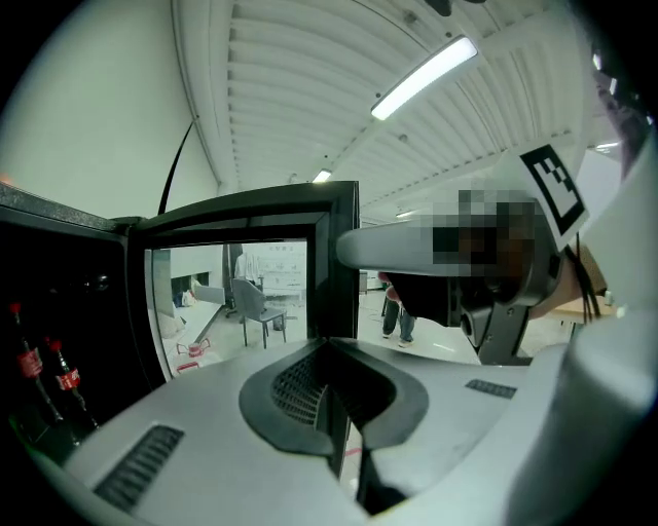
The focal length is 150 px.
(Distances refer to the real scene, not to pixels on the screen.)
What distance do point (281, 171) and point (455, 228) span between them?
12.093 feet

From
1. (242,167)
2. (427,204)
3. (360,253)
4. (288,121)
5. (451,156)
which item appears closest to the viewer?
(360,253)

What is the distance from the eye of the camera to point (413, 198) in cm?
408.1

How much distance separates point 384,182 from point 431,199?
1814 mm

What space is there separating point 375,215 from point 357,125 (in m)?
3.90

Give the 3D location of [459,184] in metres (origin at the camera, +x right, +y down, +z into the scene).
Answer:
(3.150, -1.881, 2.843)

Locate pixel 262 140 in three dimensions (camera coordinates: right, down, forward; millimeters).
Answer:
(-1060, -1975, 2008)

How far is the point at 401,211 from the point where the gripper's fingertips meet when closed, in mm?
5799

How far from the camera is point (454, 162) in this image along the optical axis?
2184mm

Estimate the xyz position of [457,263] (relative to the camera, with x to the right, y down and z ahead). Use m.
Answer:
(0.066, 0.001, 0.066)

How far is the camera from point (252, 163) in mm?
2633

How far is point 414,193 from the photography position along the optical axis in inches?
133.94

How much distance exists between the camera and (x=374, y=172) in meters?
3.00

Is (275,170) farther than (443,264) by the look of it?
Yes

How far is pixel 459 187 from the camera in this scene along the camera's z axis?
2973 mm

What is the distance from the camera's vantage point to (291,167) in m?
2.91

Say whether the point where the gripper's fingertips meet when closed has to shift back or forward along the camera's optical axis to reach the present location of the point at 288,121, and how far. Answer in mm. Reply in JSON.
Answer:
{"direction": "forward", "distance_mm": 1573}

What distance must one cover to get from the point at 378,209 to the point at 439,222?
17.885ft

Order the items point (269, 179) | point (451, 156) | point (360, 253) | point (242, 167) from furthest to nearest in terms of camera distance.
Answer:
1. point (269, 179)
2. point (242, 167)
3. point (451, 156)
4. point (360, 253)

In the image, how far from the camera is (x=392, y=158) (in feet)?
8.06

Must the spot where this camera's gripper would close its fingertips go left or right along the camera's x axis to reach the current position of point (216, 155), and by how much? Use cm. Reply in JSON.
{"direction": "left", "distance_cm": 175.8}

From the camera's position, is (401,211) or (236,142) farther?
(401,211)

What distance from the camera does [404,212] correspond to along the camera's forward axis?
4.69 m

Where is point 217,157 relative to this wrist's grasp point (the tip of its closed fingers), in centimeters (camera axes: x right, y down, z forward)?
(-177.4, -172.3, 176.3)

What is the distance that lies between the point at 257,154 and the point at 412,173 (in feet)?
10.42

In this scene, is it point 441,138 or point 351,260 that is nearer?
point 351,260

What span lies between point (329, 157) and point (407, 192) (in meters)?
2.23
